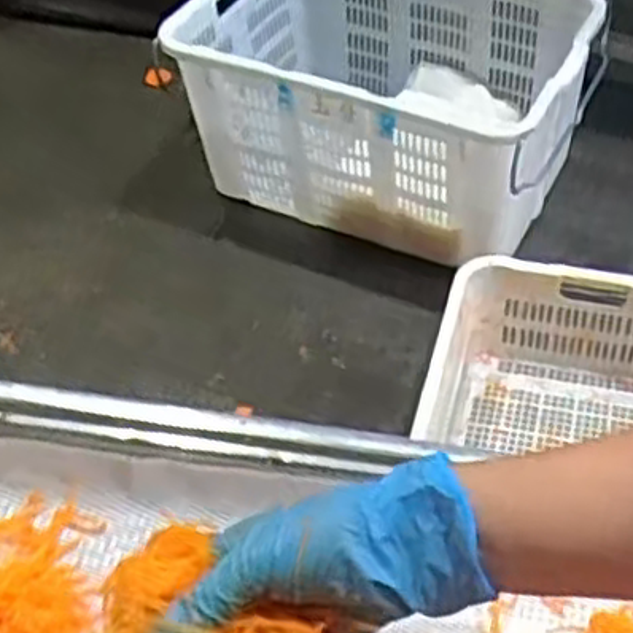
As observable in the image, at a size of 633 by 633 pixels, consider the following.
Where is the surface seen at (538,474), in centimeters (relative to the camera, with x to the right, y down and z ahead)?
(9.2, 6.5, 40.7)

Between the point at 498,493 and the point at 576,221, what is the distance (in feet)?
5.241

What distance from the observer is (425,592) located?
42.3 cm

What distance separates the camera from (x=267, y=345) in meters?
1.796

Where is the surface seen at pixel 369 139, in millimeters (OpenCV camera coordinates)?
(90, -298, 1663)

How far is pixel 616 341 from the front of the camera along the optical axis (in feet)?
5.213

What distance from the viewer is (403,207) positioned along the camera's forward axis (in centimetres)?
174.5

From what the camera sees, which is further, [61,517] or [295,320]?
[295,320]

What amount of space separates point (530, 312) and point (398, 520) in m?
1.219

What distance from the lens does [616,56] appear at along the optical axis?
1.981 m

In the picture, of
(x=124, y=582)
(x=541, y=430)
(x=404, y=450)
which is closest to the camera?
(x=124, y=582)

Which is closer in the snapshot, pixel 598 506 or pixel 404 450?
pixel 598 506

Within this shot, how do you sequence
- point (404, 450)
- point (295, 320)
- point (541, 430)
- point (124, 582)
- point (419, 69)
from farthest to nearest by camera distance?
point (419, 69)
point (295, 320)
point (541, 430)
point (404, 450)
point (124, 582)

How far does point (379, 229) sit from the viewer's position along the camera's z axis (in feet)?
6.099

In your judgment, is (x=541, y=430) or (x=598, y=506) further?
(x=541, y=430)

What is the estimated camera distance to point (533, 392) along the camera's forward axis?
1.625 m

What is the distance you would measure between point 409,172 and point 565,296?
0.343 m

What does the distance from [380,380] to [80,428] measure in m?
1.133

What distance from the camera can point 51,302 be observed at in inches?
79.47

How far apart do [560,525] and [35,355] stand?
1714 millimetres

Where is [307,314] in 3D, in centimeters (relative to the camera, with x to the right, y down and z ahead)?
(-1.2, -0.6, 178.8)

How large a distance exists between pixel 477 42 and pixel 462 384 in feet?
2.431

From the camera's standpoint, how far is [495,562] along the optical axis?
417 millimetres
